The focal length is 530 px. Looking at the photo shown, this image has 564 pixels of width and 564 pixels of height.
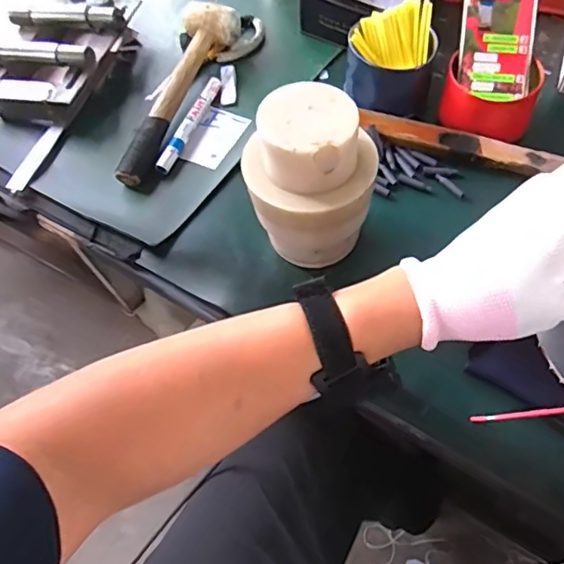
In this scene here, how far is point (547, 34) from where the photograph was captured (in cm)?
68.7

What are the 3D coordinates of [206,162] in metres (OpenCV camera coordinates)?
(-0.081, -0.133, 0.599)

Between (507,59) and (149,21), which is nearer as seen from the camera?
(507,59)

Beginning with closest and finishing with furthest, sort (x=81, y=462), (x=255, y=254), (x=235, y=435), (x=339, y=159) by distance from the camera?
1. (x=81, y=462)
2. (x=235, y=435)
3. (x=339, y=159)
4. (x=255, y=254)

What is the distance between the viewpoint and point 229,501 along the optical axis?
1.875 ft

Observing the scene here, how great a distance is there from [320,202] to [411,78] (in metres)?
0.256

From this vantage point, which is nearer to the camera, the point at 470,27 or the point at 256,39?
the point at 470,27

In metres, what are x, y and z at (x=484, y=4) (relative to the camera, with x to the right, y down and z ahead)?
(0.222, -0.305, 0.556)

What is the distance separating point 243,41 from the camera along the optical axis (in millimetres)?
695

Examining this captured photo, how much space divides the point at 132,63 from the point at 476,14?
0.429 m

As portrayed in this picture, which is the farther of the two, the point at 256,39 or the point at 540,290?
the point at 256,39

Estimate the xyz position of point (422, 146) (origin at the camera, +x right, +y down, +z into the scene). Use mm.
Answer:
(156, -151, 570)

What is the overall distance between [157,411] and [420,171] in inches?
15.46

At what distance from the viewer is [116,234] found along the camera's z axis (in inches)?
21.67

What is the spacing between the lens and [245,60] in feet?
2.241

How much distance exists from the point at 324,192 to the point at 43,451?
0.264m

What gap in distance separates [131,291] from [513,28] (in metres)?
0.929

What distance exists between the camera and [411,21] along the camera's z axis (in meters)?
0.581

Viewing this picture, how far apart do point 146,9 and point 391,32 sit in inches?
14.78

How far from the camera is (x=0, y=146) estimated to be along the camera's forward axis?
648mm

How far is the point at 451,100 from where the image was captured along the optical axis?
0.569 m

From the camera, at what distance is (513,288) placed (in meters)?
0.296

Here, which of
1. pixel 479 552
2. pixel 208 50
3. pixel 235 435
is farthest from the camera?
pixel 479 552
